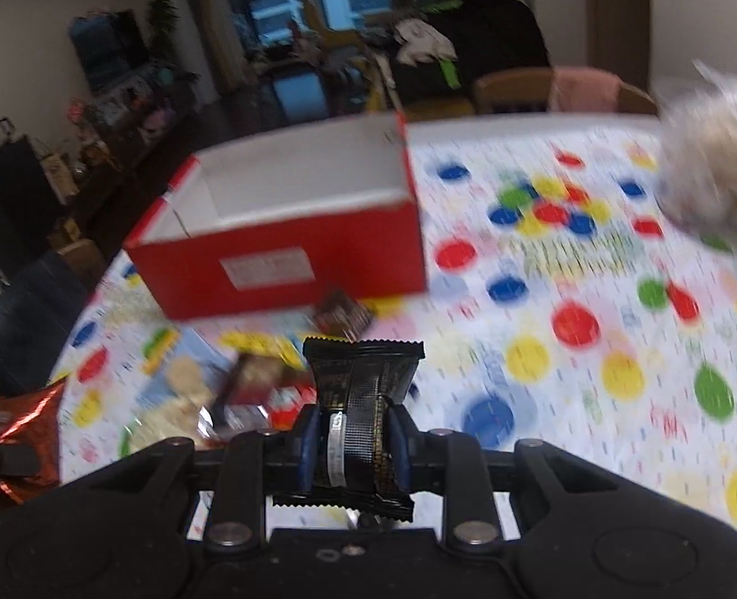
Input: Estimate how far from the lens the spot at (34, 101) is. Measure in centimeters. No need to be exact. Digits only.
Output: 200
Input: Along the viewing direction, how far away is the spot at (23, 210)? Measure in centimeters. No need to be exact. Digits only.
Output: 167
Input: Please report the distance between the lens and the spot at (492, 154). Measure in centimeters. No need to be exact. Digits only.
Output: 57
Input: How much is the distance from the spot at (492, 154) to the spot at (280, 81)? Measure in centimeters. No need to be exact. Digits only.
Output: 423
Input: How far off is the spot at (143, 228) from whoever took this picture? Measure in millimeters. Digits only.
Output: 383
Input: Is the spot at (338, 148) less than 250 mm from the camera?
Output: no
